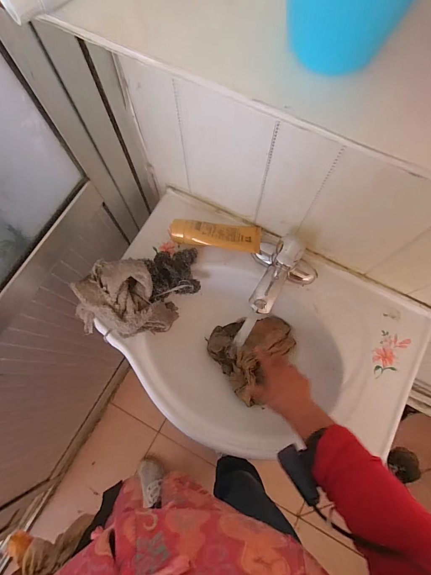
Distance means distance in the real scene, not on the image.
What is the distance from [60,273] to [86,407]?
2.375 ft

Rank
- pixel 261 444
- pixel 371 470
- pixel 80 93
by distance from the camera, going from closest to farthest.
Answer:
pixel 371 470
pixel 80 93
pixel 261 444

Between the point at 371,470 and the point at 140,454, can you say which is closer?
the point at 371,470

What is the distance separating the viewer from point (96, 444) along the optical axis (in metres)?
1.250

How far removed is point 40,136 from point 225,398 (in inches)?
20.65

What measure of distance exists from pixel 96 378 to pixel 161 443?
1.322 feet

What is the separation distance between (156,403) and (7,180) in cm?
41.5

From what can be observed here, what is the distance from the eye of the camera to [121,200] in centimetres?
64.0

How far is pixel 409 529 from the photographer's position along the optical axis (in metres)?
0.320

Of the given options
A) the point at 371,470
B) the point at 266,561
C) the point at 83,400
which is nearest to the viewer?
the point at 266,561

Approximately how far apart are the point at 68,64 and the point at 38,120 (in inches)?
3.05

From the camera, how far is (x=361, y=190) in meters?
0.419

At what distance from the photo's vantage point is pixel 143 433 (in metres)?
1.304

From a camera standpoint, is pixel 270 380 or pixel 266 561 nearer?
pixel 266 561

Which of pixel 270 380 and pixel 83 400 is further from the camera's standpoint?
pixel 83 400

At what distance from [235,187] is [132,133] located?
0.208 m

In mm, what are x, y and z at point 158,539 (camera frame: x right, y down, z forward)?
(-48, 210, 258)

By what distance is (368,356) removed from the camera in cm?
57.9

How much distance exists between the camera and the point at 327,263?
2.096 ft

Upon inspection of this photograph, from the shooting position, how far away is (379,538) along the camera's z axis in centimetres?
33.4

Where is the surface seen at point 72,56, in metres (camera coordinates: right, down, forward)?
(-0.176, -0.285, 0.379)

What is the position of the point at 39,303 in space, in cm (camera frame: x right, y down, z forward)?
(-32.7, 2.9, 57.1)

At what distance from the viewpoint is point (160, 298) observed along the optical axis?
1.956ft
